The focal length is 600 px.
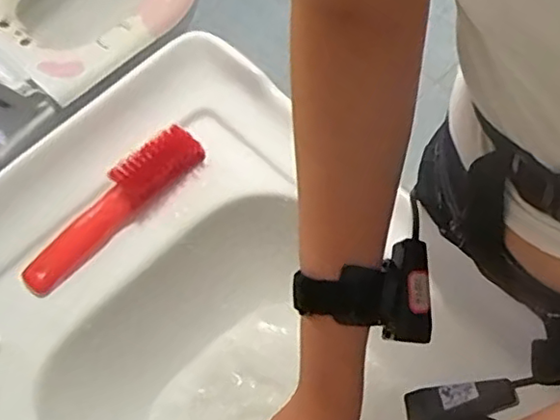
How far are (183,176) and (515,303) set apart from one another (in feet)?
1.091

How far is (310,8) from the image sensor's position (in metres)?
0.328

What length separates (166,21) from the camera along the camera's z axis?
121.6 cm

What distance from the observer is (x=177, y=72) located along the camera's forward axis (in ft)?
2.046

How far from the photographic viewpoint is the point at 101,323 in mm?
576

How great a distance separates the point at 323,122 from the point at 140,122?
1.021 feet

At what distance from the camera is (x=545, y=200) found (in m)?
0.321

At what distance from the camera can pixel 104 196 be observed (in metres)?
0.594

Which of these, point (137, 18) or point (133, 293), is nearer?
point (133, 293)

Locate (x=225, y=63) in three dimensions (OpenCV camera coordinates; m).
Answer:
(-0.047, -0.138, 0.619)

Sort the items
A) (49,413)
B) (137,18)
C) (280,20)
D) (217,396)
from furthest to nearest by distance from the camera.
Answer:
1. (280,20)
2. (137,18)
3. (217,396)
4. (49,413)

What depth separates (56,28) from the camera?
1251mm

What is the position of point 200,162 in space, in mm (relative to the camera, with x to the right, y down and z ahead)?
(-71, -43, 612)

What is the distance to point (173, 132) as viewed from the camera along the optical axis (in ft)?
1.985

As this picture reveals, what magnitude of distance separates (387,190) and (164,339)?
12.96 inches

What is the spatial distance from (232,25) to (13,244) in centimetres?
122.3

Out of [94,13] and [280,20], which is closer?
[94,13]

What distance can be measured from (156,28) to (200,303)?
2.409ft

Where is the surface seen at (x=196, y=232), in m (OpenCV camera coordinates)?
(-0.073, 0.023, 0.591)

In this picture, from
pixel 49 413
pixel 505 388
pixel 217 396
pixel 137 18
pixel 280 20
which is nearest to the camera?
pixel 505 388

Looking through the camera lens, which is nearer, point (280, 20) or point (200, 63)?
point (200, 63)

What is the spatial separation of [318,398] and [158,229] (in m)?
0.271

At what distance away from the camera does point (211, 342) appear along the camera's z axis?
631 millimetres
